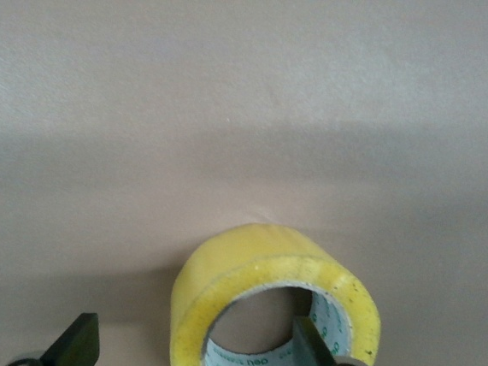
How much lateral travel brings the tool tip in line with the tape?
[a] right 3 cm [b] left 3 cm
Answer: [a] right 3 cm
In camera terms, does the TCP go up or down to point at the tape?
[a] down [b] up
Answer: [b] up
